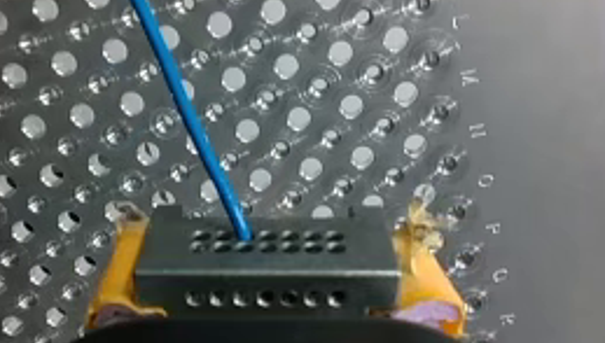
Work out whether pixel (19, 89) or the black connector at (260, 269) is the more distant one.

Pixel (19, 89).

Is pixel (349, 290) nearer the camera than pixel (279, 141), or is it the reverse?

Pixel (349, 290).

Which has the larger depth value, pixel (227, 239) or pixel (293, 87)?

Pixel (293, 87).

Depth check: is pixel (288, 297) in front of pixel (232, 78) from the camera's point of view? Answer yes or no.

Yes.

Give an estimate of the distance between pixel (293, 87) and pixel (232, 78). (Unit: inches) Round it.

1 in.

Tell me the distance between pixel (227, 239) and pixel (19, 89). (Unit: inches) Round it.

7 in.

